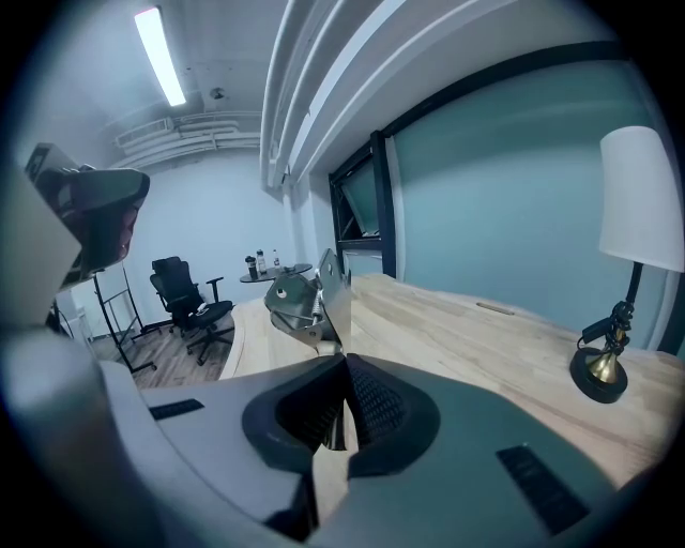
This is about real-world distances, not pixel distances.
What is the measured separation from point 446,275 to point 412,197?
0.58 meters

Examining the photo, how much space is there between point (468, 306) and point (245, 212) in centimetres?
296.8

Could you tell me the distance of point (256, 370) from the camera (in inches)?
11.15

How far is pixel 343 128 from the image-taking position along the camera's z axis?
3.116ft

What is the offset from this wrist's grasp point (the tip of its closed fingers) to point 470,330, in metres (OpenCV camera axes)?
(0.310, 0.078, 0.216)

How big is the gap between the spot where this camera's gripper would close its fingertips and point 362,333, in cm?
30.4

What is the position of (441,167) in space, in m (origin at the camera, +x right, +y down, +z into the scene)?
(0.571, -0.645, 0.767)

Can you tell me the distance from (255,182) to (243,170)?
29.8 centimetres

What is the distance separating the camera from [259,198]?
7.708 ft

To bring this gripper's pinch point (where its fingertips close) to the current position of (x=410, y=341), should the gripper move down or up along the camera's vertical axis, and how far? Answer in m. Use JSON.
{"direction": "down", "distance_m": 0.094}

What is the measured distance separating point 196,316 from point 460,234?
7.707 feet

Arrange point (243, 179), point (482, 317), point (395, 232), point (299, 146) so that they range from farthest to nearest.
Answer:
point (243, 179) → point (299, 146) → point (395, 232) → point (482, 317)

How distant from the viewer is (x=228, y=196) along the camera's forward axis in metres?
2.13

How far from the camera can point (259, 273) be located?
5.264 ft

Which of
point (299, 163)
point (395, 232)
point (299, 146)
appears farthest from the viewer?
point (299, 163)

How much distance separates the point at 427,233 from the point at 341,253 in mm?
1243

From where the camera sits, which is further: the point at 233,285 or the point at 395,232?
the point at 233,285

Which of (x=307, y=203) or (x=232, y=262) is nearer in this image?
(x=307, y=203)

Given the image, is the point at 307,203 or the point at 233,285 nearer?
the point at 307,203

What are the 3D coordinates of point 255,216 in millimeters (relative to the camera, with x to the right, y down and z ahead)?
(-1482, -980, 2375)

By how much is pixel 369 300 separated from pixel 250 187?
110.55 inches

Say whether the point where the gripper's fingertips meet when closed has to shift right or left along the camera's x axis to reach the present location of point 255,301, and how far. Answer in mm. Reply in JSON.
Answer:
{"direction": "left", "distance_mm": 420}

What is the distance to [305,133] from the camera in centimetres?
125.5

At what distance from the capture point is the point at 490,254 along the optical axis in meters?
0.66

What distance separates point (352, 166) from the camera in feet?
4.60

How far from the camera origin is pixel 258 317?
1.750 ft

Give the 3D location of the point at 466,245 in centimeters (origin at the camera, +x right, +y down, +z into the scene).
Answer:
(67.4, -17.0, 77.0)
